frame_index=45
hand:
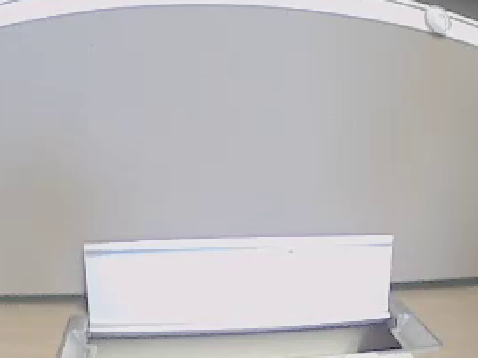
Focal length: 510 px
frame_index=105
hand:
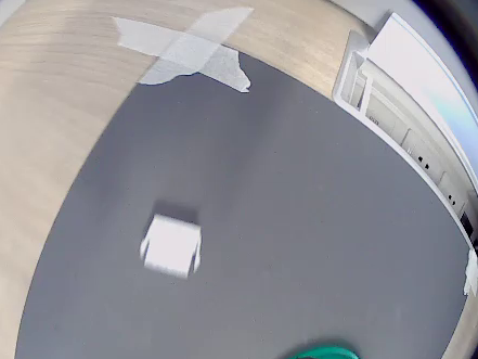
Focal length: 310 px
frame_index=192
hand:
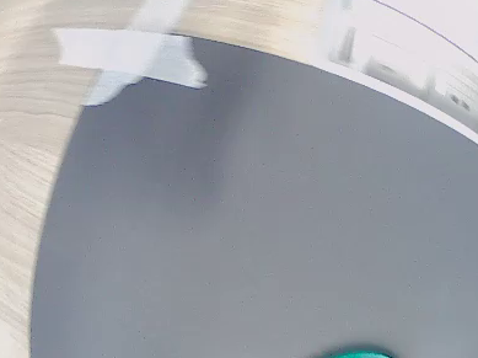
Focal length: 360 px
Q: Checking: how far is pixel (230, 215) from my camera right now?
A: 6.5 inches.
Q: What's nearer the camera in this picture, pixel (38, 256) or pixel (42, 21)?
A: Pixel (38, 256).
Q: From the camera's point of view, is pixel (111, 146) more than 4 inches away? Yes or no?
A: Yes.
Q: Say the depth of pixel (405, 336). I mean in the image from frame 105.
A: 6.4 inches.
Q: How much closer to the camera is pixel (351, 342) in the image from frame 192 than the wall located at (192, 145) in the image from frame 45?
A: 12.8 inches.
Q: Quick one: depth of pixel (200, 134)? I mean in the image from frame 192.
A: 6.7 inches.
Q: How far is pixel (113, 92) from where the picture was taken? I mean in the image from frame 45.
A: 18.0 inches.
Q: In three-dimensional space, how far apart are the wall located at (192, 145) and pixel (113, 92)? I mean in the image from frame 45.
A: 3.7 inches.
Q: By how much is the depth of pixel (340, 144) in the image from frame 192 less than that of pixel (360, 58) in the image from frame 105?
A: 1.6 inches.
